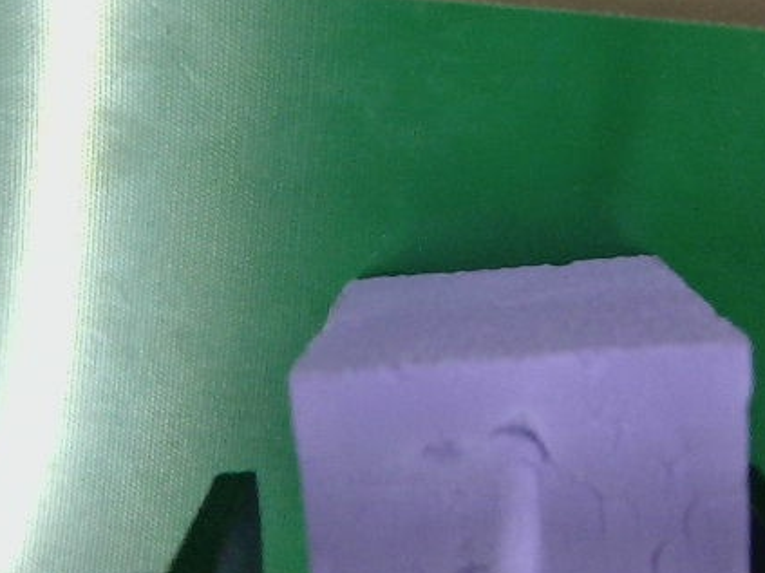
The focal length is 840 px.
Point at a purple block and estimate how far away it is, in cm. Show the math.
Position in the image: (523, 465)
Edge pixels: (297, 452), (749, 441)
Size in pixels = sqrt((749 - 297)**2 + (452 - 441)**2) = 452 px
True size ~ 6.6 cm
Distance from the camera = focal length * true size / size in pixels = 840 * 6.6 / 452 = 12.3 cm
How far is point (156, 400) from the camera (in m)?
0.176
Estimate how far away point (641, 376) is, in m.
0.121
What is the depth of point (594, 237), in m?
0.166
